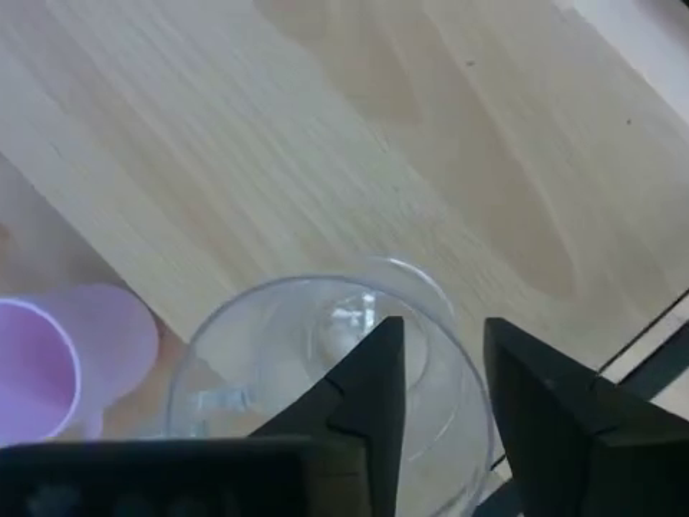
Q1. Should the hand be moved left or right to match up with the pink mug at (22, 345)?
A1. left

Q2. Quick check: fingertips to the pink mug, along the approach axis, how far? [cm] Number only.
A2. 15.4

